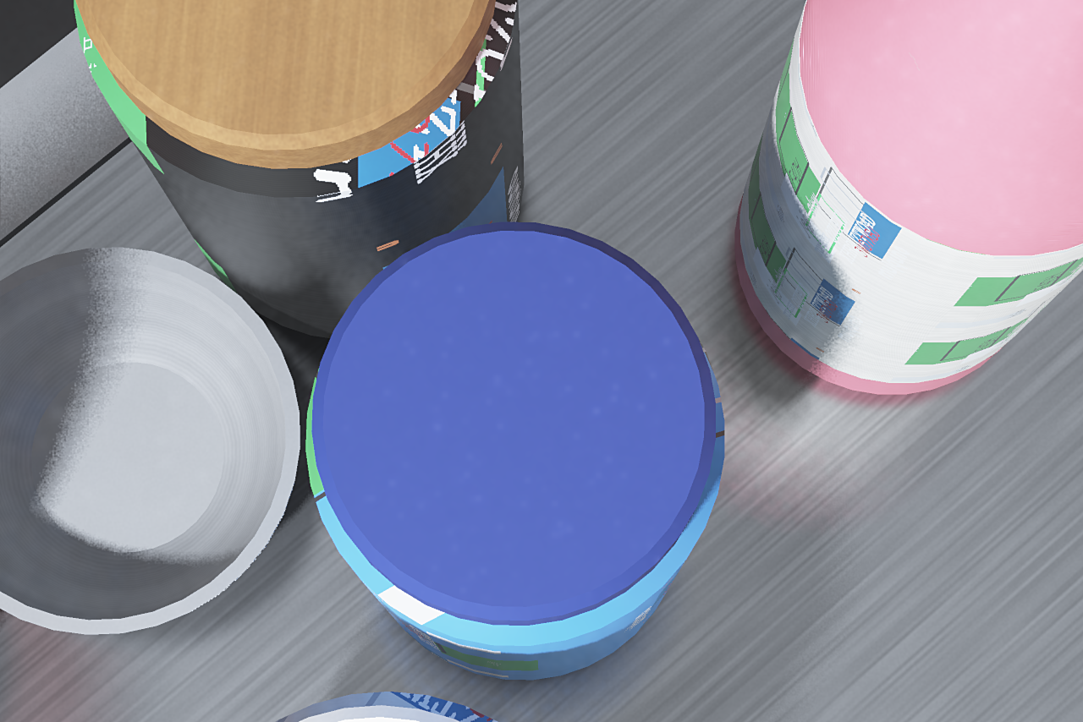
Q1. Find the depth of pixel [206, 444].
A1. About 19.5 inches

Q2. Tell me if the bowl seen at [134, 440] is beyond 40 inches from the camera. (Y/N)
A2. N

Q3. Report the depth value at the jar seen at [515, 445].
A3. About 14.1 inches

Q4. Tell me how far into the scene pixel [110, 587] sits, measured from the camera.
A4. About 19.0 inches

